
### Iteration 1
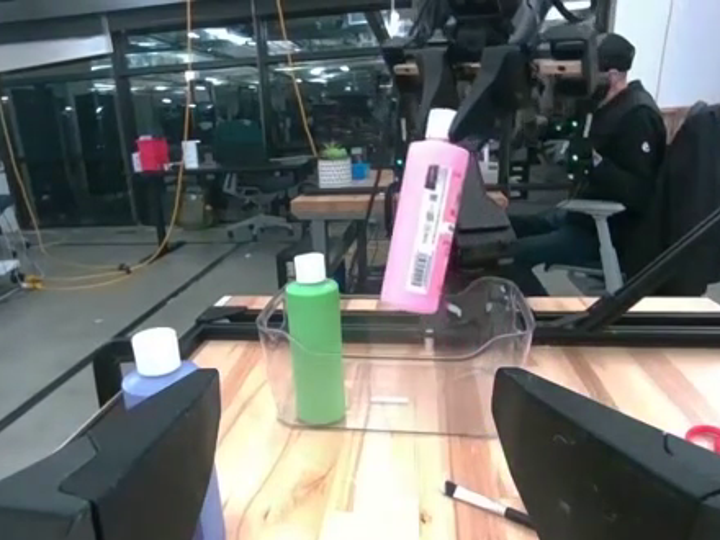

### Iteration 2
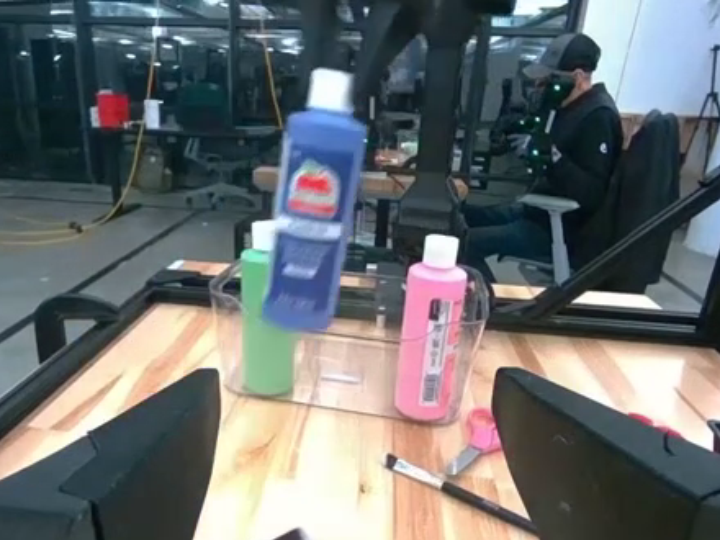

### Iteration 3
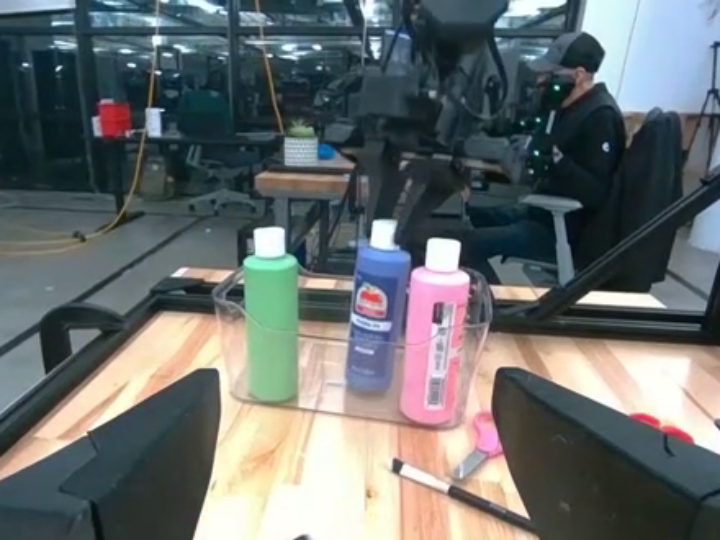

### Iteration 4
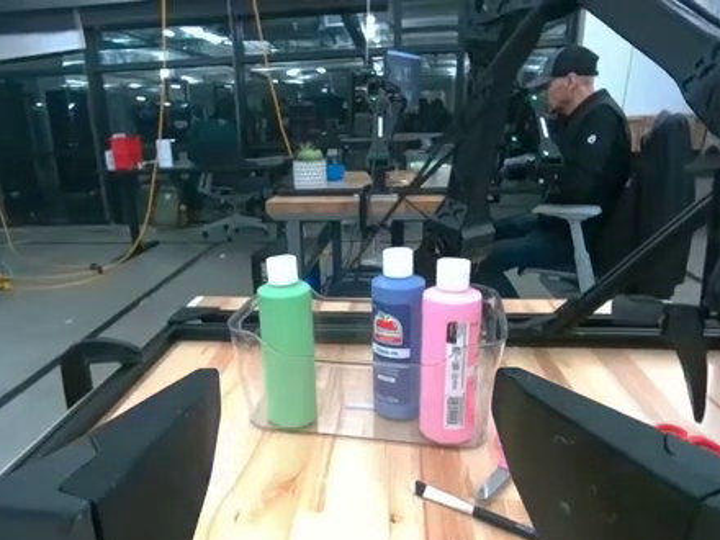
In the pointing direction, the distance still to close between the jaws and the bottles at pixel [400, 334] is 34.9 cm.
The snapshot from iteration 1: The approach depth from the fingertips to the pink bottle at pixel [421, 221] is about 32.3 cm.
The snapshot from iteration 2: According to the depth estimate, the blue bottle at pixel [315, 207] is 33.5 cm from the camera.
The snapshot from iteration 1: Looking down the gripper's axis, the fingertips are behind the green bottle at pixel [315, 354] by 34.3 cm.
